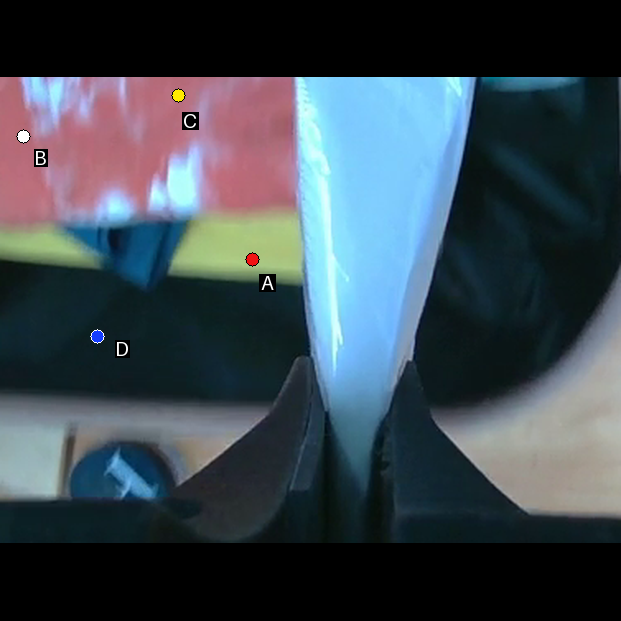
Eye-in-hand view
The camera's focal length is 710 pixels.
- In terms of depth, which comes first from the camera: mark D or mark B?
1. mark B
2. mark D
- 1.
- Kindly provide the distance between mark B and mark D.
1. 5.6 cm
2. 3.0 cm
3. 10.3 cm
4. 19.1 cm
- 3.
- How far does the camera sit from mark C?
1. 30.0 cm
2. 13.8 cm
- 1.
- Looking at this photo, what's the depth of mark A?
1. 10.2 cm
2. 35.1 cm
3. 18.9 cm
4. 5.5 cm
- 2.
